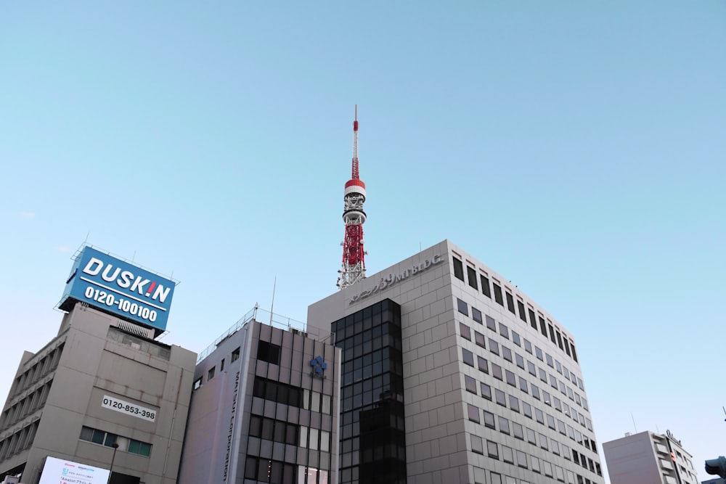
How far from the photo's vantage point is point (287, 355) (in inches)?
2709

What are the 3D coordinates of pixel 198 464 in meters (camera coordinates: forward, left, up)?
(64.75, 18.36, -24.80)

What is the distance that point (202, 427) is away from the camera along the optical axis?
2665 inches

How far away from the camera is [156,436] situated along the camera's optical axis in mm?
67688

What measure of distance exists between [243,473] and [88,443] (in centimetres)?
1750

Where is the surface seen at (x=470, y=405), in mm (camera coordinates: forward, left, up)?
(77438, -14298, -21811)

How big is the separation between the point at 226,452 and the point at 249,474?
3.61m

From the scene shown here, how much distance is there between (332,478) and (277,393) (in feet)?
36.8

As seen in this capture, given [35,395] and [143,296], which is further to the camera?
[143,296]

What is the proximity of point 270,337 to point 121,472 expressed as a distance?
21.2m

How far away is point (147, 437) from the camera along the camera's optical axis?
219 ft

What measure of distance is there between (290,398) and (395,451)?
67.6 feet

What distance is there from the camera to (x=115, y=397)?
2594 inches

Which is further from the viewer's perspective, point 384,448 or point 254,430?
point 384,448

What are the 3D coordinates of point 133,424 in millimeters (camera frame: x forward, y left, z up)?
(66312, 26189, -20918)

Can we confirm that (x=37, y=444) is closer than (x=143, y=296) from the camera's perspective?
Yes

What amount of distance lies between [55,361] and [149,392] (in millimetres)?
11004

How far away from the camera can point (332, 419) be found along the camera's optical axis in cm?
6869

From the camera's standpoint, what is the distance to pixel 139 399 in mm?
68250

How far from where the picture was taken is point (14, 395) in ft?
234

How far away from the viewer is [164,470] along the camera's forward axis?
66.4 m
